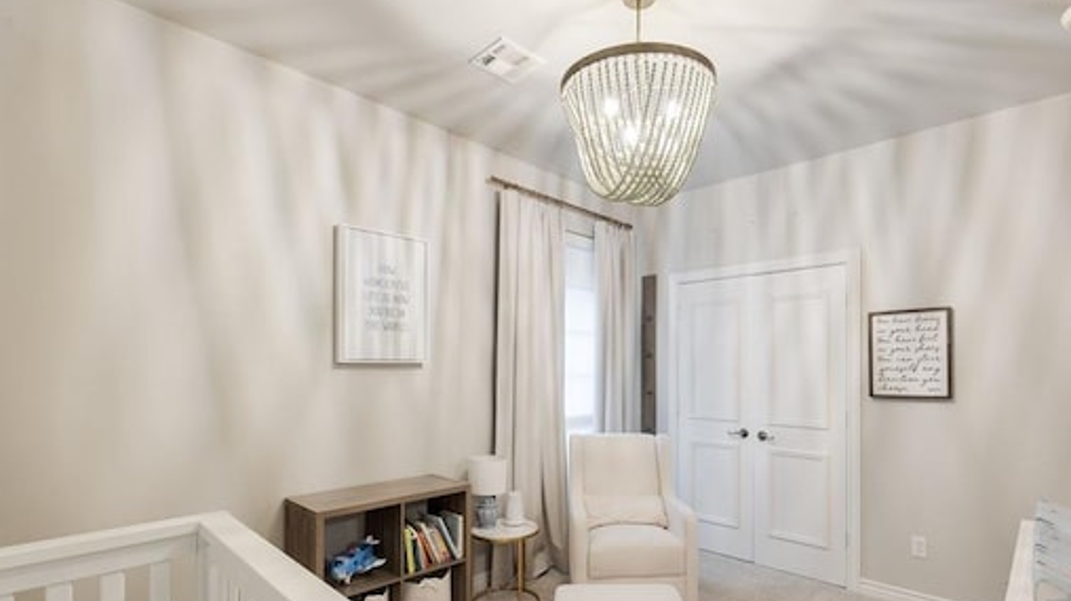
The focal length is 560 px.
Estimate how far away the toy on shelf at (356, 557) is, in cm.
234.6
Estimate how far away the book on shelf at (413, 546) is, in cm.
248.4
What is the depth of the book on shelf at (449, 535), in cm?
261.5
